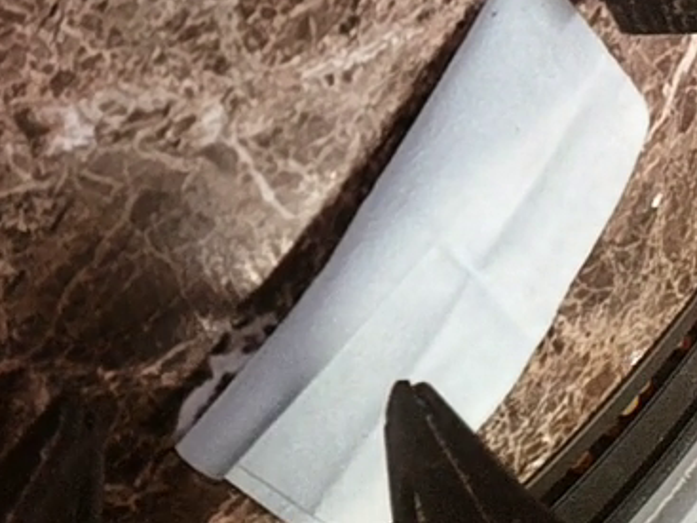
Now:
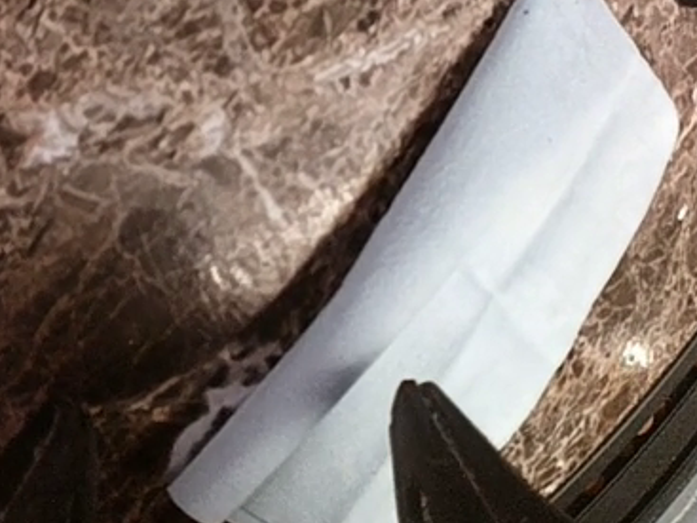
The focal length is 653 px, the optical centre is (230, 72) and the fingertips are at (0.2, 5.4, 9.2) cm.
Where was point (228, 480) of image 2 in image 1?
[230, 440]
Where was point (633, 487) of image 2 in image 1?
[621, 465]
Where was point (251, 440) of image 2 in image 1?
[249, 404]
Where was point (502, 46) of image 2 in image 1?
[472, 45]
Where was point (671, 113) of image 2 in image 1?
[641, 106]
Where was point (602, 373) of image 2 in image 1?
[584, 352]
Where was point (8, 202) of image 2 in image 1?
[33, 186]
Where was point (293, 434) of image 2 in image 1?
[287, 399]
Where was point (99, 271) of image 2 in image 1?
[113, 246]
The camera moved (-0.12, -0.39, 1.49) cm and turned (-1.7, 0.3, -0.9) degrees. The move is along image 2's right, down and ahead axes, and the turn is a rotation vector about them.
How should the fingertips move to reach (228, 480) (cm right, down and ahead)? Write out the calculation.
Match in image 1: (230, 440)
Lens distortion: too large to triangulate
Depth by eye ≈ 9.4 cm
Right of the camera ≈ 0.0 cm
Down from the camera ≈ 6.7 cm
Offset = (right, down, depth) - fingertips = (0.0, 6.7, 9.4) - (0.2, 5.4, 9.2) = (-0.2, 1.3, 0.2) cm
Between the fingers? maybe
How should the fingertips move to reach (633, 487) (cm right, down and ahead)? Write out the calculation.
Match in image 1: (621, 465)
Lens distortion: too large to triangulate
Depth by eye ≈ 14.0 cm
Right of the camera ≈ 11.9 cm
Down from the camera ≈ 12.2 cm
Offset = (right, down, depth) - fingertips = (11.9, 12.2, 14.0) - (0.2, 5.4, 9.2) = (11.7, 6.8, 4.8) cm
Between the fingers? no
